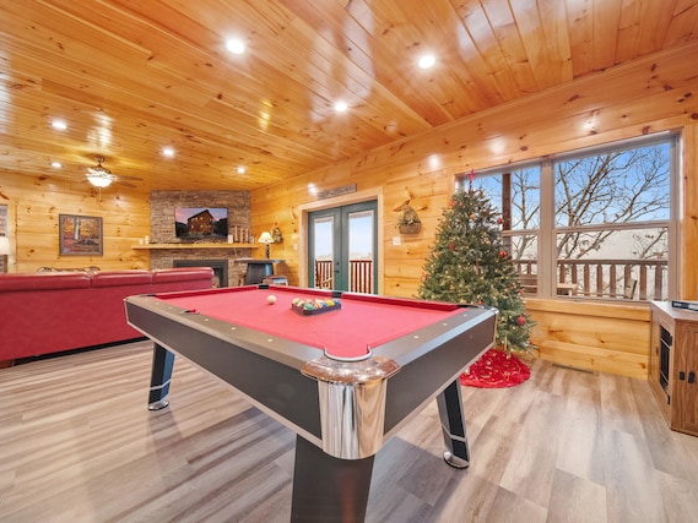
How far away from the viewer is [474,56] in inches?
94.8

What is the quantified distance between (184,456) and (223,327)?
3.22 feet

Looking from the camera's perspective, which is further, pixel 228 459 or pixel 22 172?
pixel 22 172

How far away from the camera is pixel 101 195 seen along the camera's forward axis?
607 centimetres

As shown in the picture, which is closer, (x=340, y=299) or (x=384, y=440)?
(x=384, y=440)

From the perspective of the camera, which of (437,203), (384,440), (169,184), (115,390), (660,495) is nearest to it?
(384,440)

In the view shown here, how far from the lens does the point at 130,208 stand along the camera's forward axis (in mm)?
6446

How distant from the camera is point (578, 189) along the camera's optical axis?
3036 millimetres

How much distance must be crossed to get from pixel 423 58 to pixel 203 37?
169cm

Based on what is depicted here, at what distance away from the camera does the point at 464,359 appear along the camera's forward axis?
1.14m

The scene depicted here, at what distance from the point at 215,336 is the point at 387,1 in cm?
219

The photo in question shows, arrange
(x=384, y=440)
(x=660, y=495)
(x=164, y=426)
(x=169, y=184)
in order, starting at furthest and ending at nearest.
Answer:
(x=169, y=184) > (x=164, y=426) > (x=660, y=495) > (x=384, y=440)

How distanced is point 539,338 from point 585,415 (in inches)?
44.9

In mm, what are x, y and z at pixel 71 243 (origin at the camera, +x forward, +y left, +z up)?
(5758, 5698, 377)

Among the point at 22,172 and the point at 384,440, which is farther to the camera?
the point at 22,172

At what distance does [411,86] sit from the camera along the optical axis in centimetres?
277

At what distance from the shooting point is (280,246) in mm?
6036

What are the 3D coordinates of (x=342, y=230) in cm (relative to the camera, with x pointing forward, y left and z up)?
(496, 12, 52)

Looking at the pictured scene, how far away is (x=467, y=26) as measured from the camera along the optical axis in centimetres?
208

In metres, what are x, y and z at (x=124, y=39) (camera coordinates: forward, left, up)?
(2.08, 1.66, 1.63)

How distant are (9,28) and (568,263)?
16.8 ft

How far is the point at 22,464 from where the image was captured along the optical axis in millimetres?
1391

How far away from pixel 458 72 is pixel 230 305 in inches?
106
